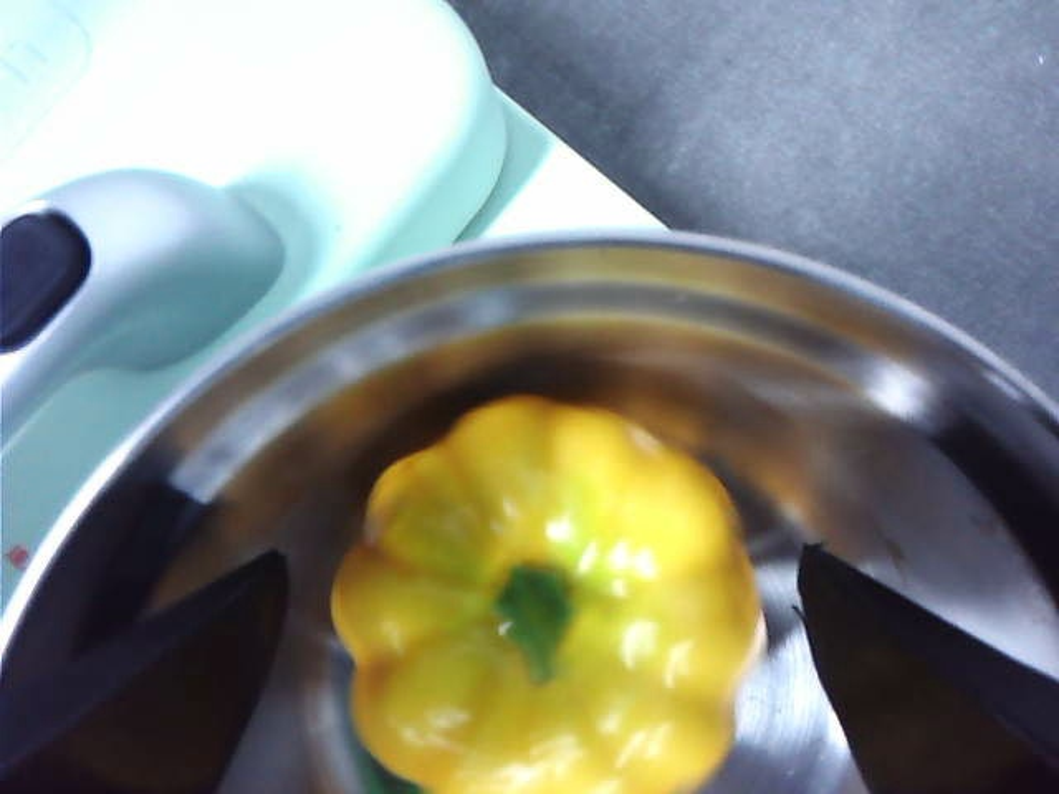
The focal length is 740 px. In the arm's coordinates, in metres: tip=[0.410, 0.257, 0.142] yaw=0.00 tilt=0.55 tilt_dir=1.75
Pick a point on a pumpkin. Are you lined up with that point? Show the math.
Pumpkin: at (546, 601)
Going straight down, the gripper lands at: (548, 573)
Error right in the image ≈ 0.000 m
Error up in the image ≈ -0.004 m
Image right, in the arm's axes = (cos(yaw), sin(yaw)) = (cos(0.00), sin(0.00)) = (1.000, 0.000)
Image up, in the arm's axes = (-sin(yaw), cos(yaw)) = (0.000, 1.000)
Move = error right * image right + error up * image up = 0.000 * (1.000, 0.000) + (-0.004) * (0.000, 1.000) = (0.000, -0.004) m
Goal = tip + move = (0.410, 0.257) + (0.000, -0.004) = (0.410, 0.253) m
Length of the move = sqrt(0.000^2 + (-0.004)^2) = 0.004 m
Lined up (within 0.02 m)? 0.004 < 0.02, so yes
